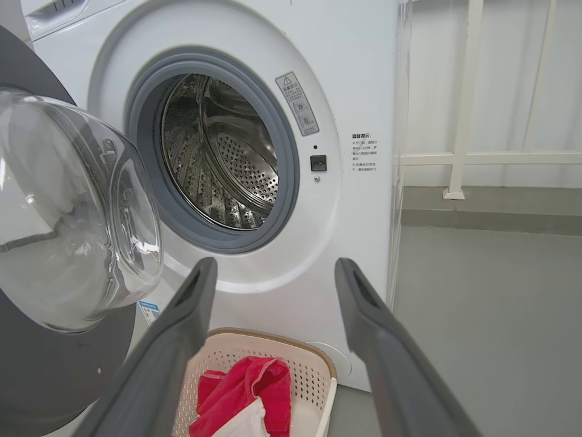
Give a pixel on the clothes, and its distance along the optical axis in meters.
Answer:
(243, 389), 0.462 meters

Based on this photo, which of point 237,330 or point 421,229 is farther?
point 421,229

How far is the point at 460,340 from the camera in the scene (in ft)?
2.218

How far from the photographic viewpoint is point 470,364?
619 millimetres

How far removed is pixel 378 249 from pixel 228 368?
0.390m

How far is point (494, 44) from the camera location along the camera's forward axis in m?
0.985

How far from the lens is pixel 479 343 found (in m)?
0.664

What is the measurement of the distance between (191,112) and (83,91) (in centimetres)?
25.4

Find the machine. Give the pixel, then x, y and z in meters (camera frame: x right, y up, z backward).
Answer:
[364,60], at (0.078, 0.172, -0.328)

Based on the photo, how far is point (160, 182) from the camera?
0.562 metres

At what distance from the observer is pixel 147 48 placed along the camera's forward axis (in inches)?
16.24

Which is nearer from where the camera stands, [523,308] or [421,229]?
[523,308]

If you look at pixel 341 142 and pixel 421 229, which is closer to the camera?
pixel 341 142

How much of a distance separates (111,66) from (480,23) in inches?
39.11

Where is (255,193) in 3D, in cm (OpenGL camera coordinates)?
(-10.3, 6.9, -82.4)

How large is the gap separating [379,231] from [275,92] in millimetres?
230

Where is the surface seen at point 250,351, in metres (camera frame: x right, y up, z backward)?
(-0.082, -0.259, -0.571)

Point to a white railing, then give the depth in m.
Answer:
[461,121], 1.025 m

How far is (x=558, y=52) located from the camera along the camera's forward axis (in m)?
0.946

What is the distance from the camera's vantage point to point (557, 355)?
618 mm
